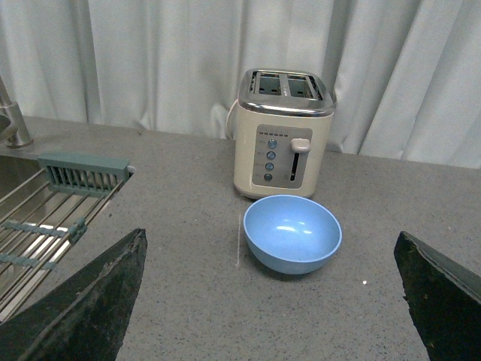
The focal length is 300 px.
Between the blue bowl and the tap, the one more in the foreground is the blue bowl.
